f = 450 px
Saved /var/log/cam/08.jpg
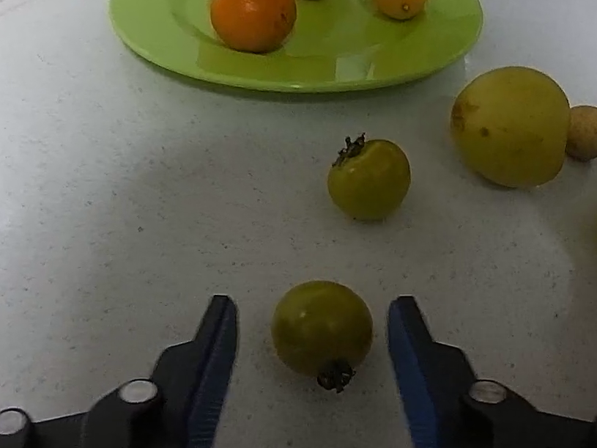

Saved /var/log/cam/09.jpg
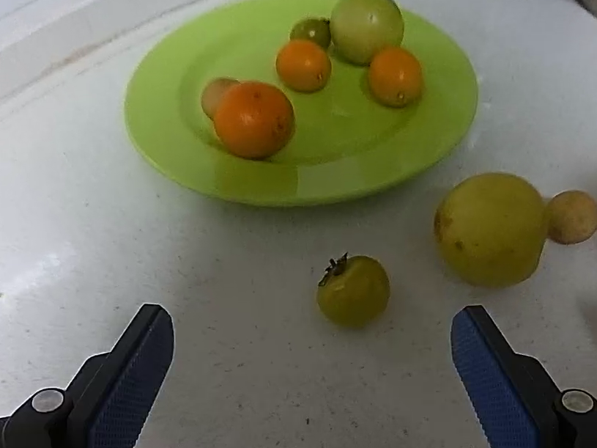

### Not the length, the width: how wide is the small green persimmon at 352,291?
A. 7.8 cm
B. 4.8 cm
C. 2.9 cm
C. 2.9 cm

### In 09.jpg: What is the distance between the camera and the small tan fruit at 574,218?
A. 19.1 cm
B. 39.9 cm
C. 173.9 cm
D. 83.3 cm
A. 19.1 cm

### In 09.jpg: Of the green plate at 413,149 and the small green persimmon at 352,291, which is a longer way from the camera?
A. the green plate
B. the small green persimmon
A. the green plate

